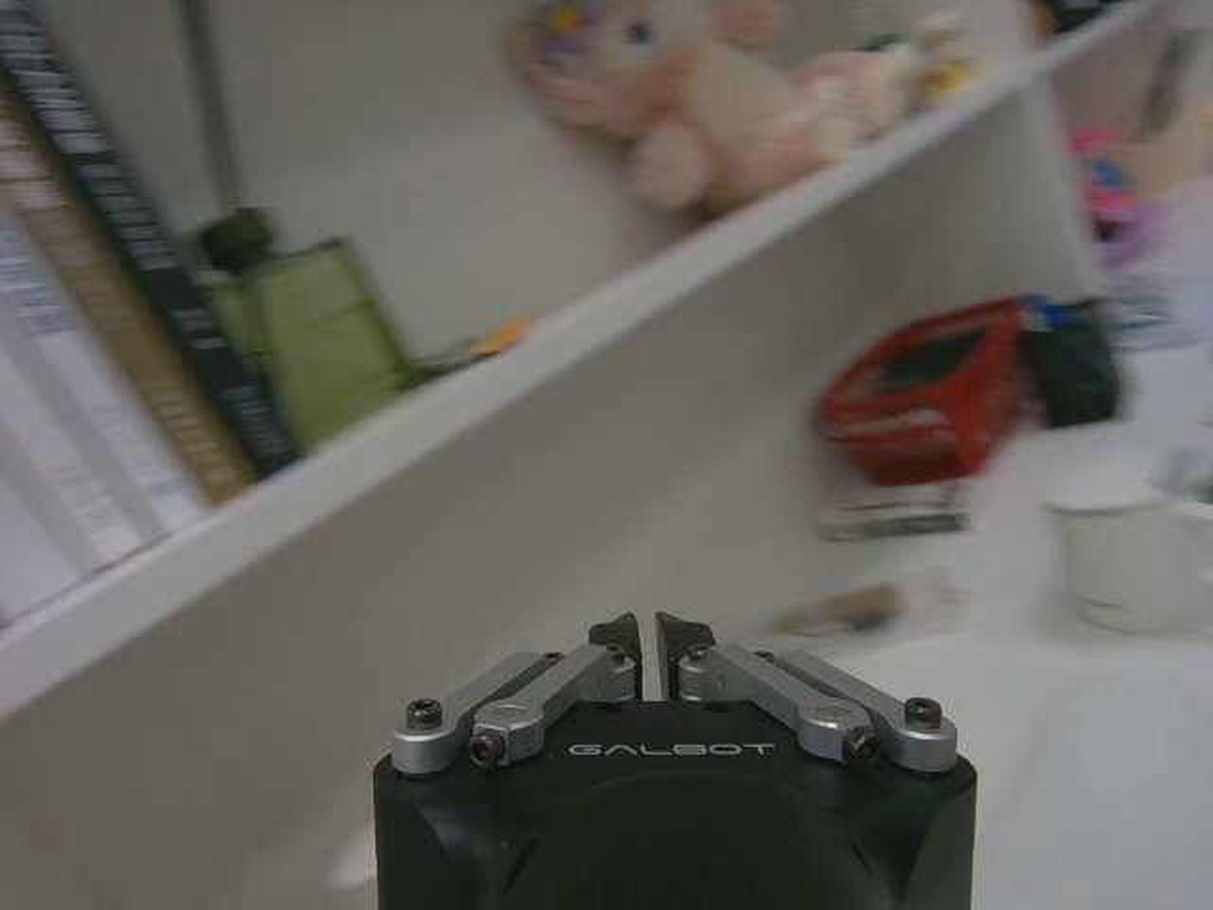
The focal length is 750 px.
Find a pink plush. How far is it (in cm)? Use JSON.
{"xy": [658, 74], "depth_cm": 59.0}
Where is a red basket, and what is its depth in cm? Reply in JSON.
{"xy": [933, 431], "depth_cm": 67.7}
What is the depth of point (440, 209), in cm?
55.7
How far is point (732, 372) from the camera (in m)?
0.723
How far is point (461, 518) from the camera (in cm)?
53.8
